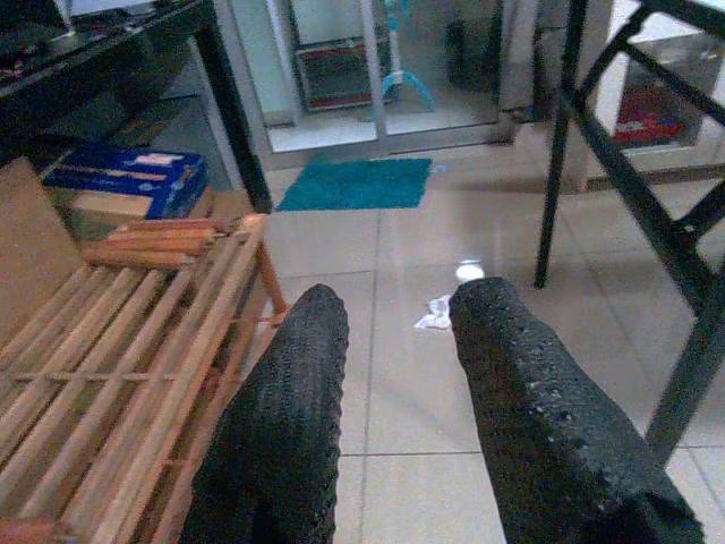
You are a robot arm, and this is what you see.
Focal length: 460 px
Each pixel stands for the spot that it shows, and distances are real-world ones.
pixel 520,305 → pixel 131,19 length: 1.056 m
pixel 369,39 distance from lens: 1.498 m
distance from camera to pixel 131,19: 0.890 m
